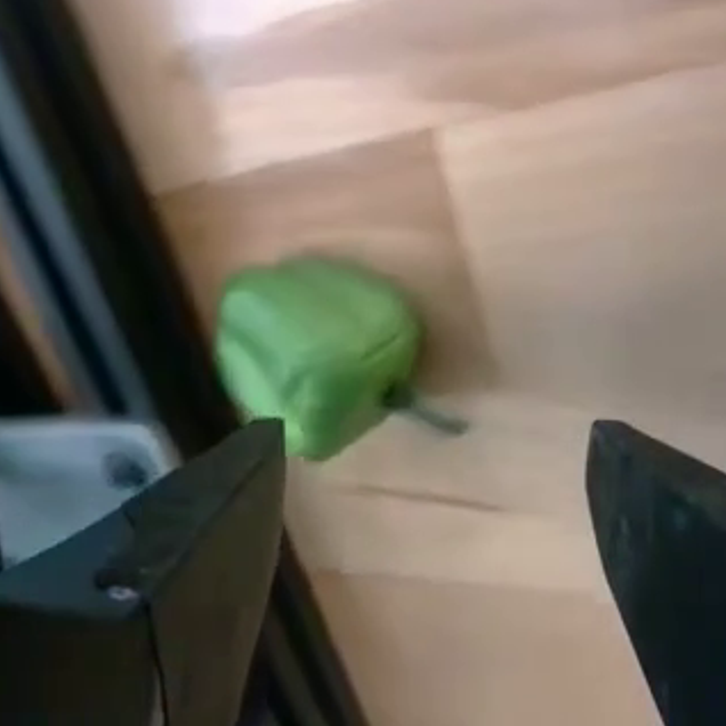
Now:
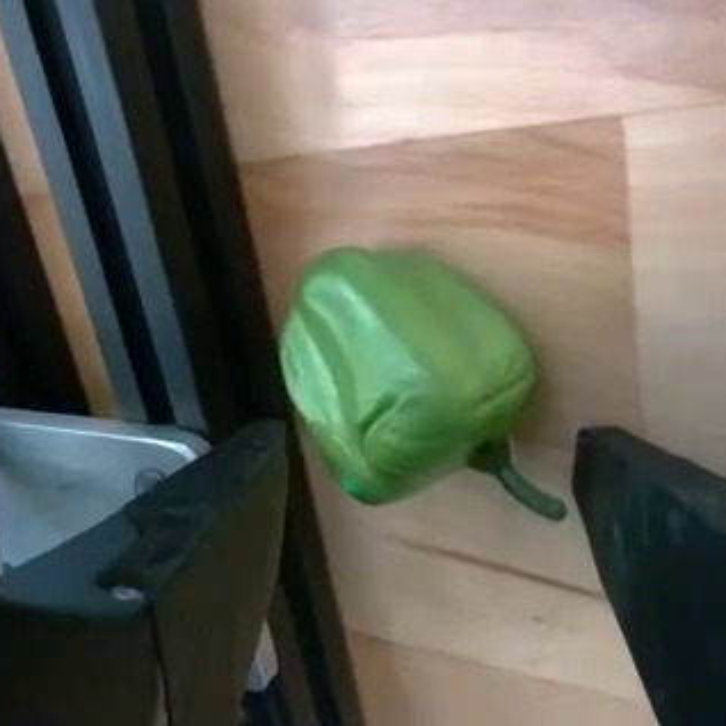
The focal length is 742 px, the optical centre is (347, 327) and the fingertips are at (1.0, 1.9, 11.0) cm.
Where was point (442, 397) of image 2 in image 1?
[337, 360]
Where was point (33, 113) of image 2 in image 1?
out of view
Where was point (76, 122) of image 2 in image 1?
[11, 175]
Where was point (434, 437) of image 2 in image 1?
[343, 393]
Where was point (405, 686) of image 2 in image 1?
[363, 610]
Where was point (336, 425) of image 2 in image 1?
[267, 399]
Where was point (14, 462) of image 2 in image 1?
[6, 466]
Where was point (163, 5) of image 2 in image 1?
[67, 75]
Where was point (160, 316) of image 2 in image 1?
[105, 326]
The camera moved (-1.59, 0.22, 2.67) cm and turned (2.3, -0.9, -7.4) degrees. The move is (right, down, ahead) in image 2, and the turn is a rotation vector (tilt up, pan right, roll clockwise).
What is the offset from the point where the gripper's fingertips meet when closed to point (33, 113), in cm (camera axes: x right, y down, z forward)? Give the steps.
Same point in image 1: out of view, so can't triangulate
Depth by eye ≈ 12.7 cm
Right of the camera = (x - centre x) * depth / focal length = (33 - 347) * 12.7 / 742 = -5.4 cm
Down from the camera = (y - centre y) * depth / focal length = (113 - 327) * 12.7 / 742 = -3.7 cm
From the fingertips = (right, down, depth) - fingertips = (-5.4, -3.7, 12.7) - (1.0, 1.9, 11.0) = (-6.4, -5.6, 1.7) cm
If I closed now, would that point be between the fingertips? no
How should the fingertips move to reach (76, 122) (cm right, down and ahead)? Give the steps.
Same point in image 1: (11, 175)
Lens distortion: small
Corrected for the turn = (11, 175) rotated by (-2.3, 0.9, 7.4) degrees = (48, 166)
Disparity in y = 166 - 122 = 44 px
Pixels from centre = 166 - 327 = -161 px
Depth = (focal length * move down - pixels from centre * move ahead) / disparity = (742 * 0.22 - (-161) * 2.67) / 44 = (163.24 - (-429.87)) / 44 = 593.11 / 44 = 13.5 cm
Right of the camera = (x - centre x) * depth / focal length = (76 - 347) * 13.5 / 742 = -4.9 cm
Down from the camera = (y - centre y) * depth / focal length = (122 - 327) * 13.5 / 742 = -3.7 cm
From the fingertips = (right, down, depth) - fingertips = (-4.9, -3.7, 13.5) - (1.0, 1.9, 11.0) = (-5.9, -5.6, 2.5) cm
If I closed now, would that point be between the fingertips? no
